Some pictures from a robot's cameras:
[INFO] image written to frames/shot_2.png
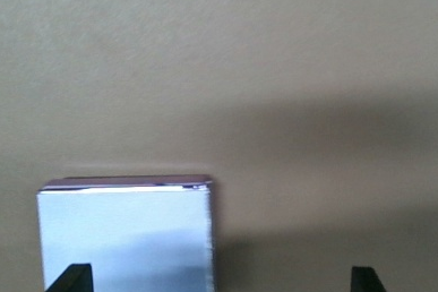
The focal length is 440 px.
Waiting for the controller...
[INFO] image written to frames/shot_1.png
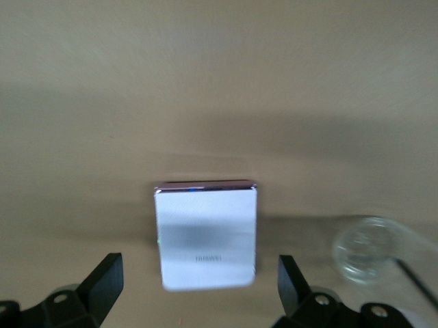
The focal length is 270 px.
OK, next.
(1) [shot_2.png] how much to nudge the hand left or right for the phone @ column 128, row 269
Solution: 4.4 centimetres to the left
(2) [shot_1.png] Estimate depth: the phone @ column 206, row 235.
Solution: 21.0 centimetres
